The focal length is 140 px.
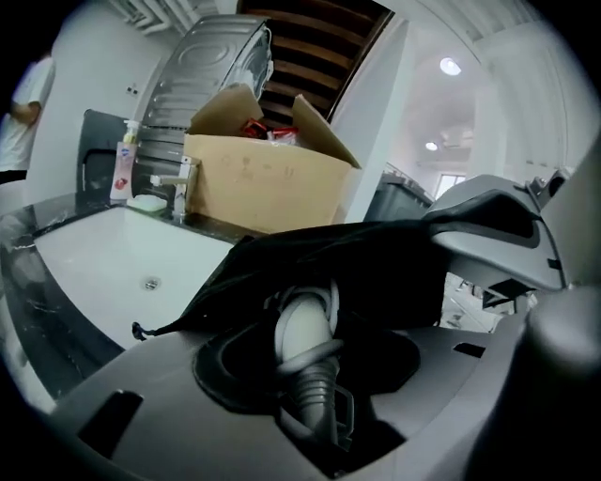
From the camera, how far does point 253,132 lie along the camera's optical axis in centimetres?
63.8

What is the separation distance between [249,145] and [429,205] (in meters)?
1.099

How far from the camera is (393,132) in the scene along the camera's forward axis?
0.541 meters

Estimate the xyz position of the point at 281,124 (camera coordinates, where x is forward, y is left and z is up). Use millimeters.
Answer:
(1651, 317, 1605)

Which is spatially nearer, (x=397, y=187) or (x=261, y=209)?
(x=261, y=209)

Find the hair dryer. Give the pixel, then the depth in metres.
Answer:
(302, 324), 0.089 metres

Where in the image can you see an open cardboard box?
(264, 183)

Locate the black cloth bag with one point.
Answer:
(362,258)

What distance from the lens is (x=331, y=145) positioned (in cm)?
37.7

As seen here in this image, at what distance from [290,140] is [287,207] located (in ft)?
1.163

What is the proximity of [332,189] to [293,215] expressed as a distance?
139 mm

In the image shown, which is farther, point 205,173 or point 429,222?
point 205,173

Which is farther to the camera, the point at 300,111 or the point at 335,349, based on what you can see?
the point at 300,111

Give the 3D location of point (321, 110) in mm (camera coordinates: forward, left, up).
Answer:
(1376, -216, 1580)

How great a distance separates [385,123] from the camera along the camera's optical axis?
1.716 ft

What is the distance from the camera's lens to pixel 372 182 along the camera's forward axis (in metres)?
0.629

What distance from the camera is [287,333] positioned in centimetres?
8.6

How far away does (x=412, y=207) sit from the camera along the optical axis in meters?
0.789

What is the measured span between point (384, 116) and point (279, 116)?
1634 mm

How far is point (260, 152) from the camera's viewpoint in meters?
0.334
